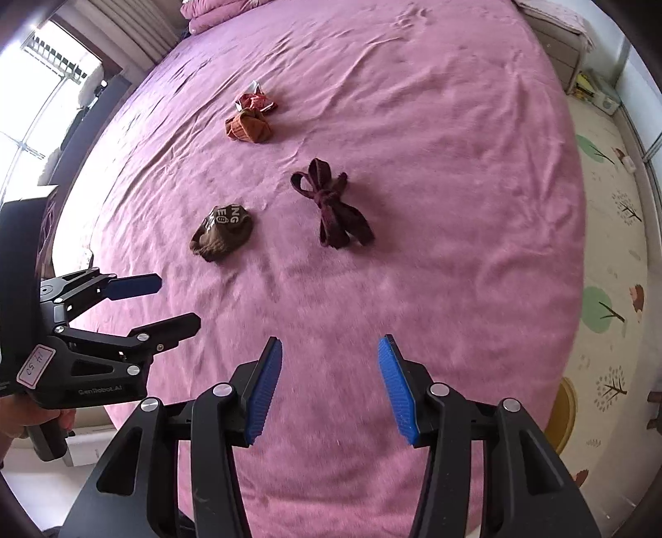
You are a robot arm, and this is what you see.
From where the camera stands, is the point at (173,210) or the point at (151,175) closer?
A: the point at (151,175) B: the point at (173,210)
B
Camera distance of the point at (356,187)?
A: 518 mm B: 122 mm C: 252 mm D: 1065 mm
C
farther from camera: the point at (282,454) or the point at (293,181)?
A: the point at (282,454) B: the point at (293,181)
B
What's the range from the camera to the point at (234,401)?
A: 73 mm B: 25 mm C: 126 mm D: 43 mm
A
i need the depth for the point at (325,491)
A: 382 mm B: 187 mm
B
